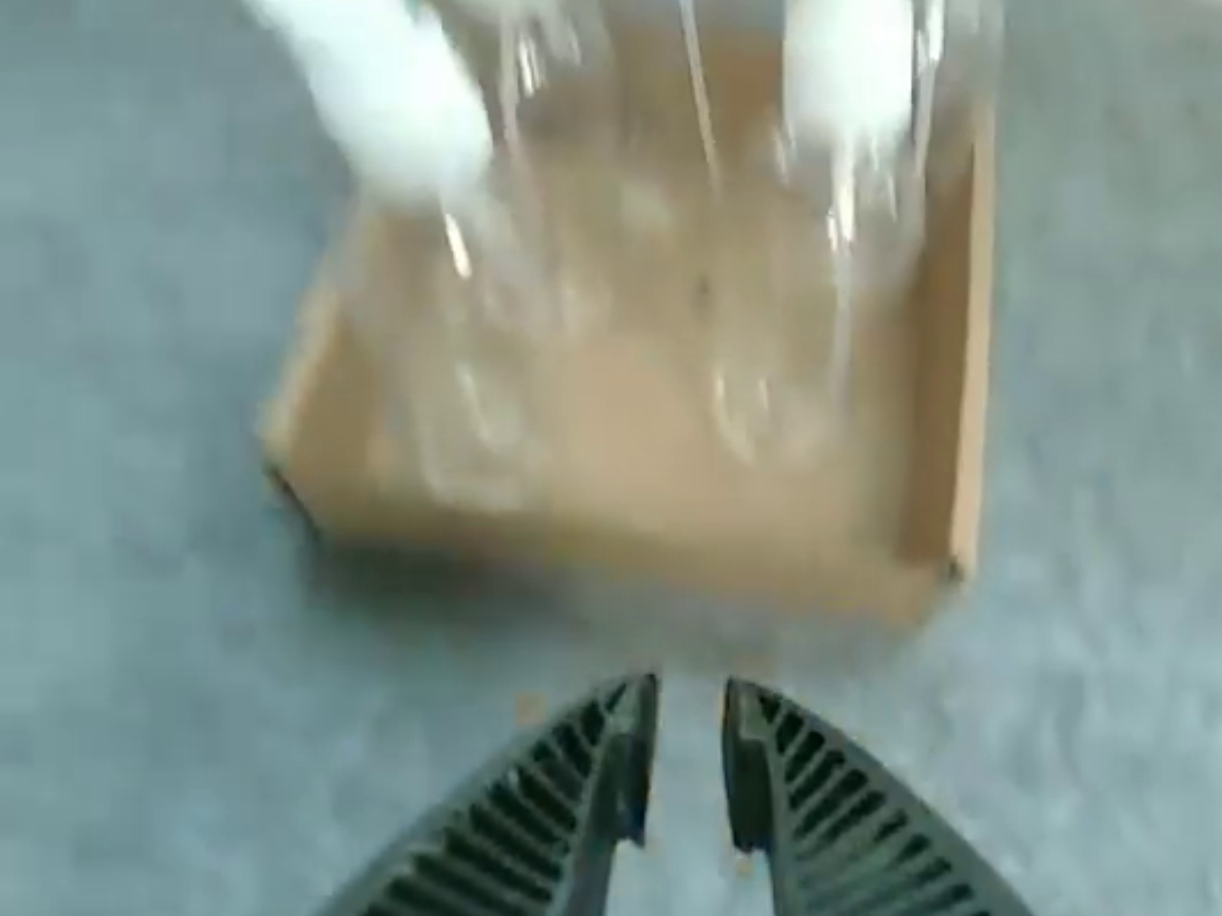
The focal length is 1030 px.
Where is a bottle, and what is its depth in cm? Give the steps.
Pixel: (820, 249)
Endpoints: (731, 196), (918, 223)
Size in the image = sqrt((918 - 731)**2 + (223 - 196)**2) = 189 px
Actual size ~ 5.7 cm
Distance from the camera = focal length * actual size / size in the image = 1030 * 5.7 / 189 = 31.1 cm
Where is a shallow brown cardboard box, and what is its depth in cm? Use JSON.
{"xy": [866, 532], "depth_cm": 26.8}
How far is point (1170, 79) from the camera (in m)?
0.359
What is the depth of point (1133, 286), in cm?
31.6
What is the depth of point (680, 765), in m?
0.238
